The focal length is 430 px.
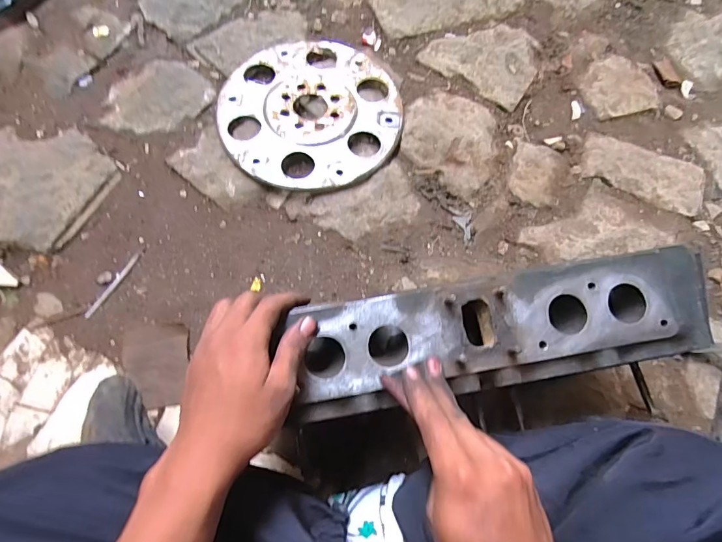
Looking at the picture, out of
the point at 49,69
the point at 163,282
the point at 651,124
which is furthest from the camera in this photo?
the point at 651,124

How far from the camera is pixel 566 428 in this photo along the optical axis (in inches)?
15.19

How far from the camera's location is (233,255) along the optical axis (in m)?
0.572

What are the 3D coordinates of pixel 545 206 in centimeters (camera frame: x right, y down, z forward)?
(26.2, -9.1, 61.7)

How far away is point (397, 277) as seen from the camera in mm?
564

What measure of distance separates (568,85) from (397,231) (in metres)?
0.407

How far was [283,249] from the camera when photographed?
57.9 centimetres

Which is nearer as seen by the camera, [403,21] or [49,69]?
[49,69]

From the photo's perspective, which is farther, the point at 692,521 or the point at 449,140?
the point at 449,140

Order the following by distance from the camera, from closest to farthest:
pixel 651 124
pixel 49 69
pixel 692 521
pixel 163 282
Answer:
pixel 692 521 → pixel 163 282 → pixel 49 69 → pixel 651 124

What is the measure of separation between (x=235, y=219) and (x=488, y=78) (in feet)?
1.494

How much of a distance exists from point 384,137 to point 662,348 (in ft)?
1.383

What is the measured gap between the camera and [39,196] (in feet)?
1.812

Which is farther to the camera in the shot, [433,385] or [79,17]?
[79,17]

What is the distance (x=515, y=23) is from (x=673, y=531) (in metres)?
0.764

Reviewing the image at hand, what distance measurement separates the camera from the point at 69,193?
0.563 m

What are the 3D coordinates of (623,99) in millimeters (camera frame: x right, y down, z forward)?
(422, -274, 694)

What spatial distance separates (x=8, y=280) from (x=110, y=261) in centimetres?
11.8

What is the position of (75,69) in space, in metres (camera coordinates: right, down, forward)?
(-0.409, -0.288, 0.619)

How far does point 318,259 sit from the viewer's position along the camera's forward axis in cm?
57.6

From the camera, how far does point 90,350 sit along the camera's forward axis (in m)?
0.523

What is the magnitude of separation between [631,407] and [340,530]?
38.3 centimetres

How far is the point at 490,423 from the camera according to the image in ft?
1.651
